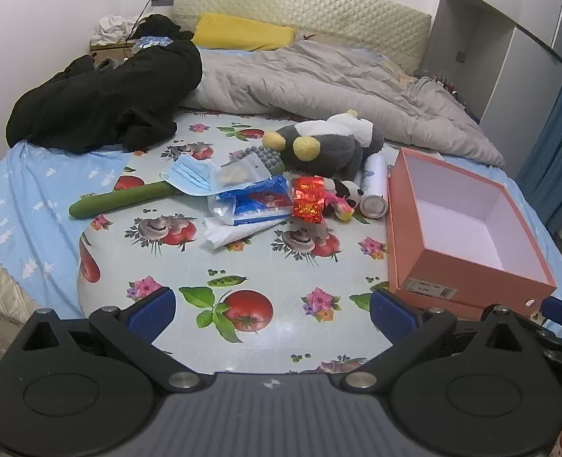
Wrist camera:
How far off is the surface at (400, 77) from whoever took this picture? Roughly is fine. roughly 50 in
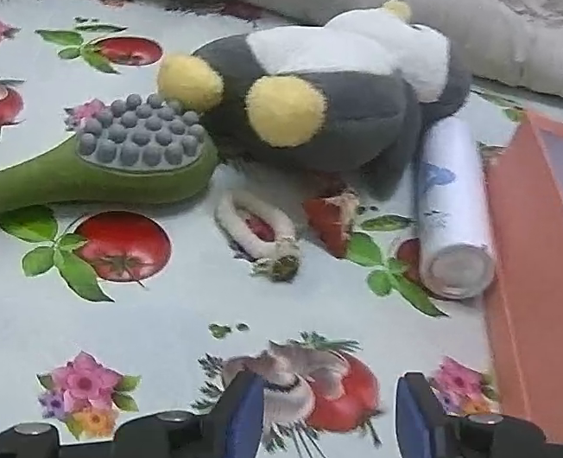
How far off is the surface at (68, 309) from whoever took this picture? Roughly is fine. roughly 15 in
